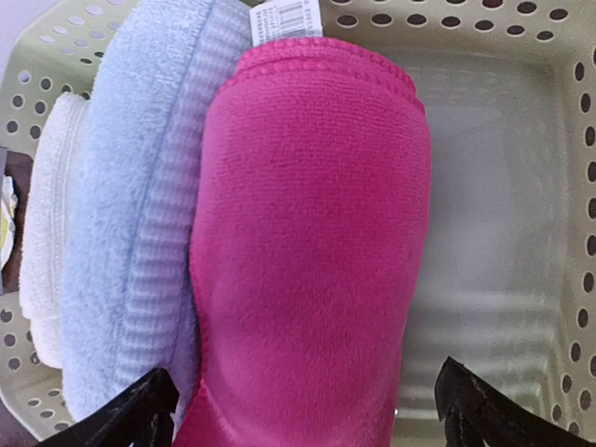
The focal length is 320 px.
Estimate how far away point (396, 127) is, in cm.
8.0
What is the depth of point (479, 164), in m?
0.120
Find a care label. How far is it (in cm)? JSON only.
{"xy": [277, 19], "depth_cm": 8.4}
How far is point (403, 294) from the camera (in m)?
0.085
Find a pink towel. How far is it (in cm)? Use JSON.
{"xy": [309, 233], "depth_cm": 7.7}
